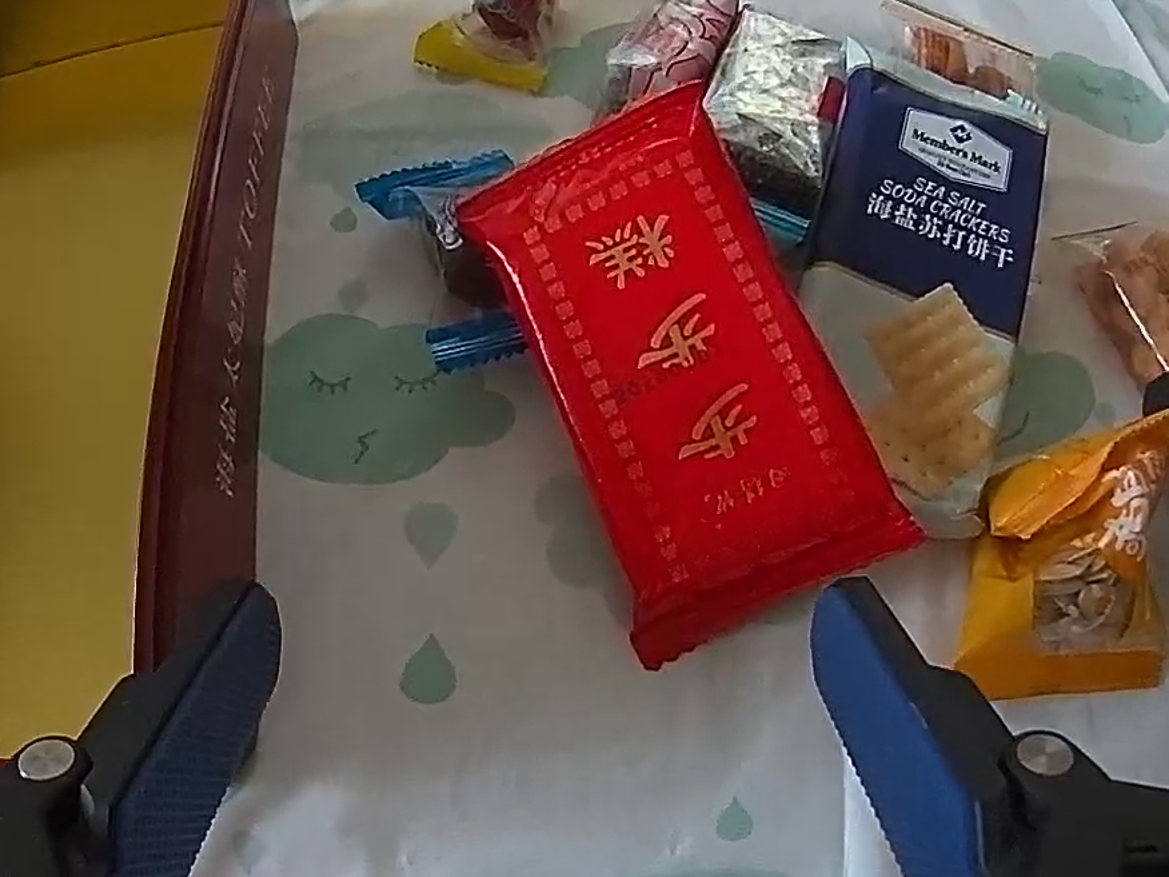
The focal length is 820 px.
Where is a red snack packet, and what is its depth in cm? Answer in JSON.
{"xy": [737, 478], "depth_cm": 15.6}
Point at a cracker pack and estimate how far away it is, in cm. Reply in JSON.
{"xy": [922, 243], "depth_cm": 17.5}
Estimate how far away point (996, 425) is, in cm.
16.5
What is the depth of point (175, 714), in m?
0.08
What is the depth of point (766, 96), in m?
0.20
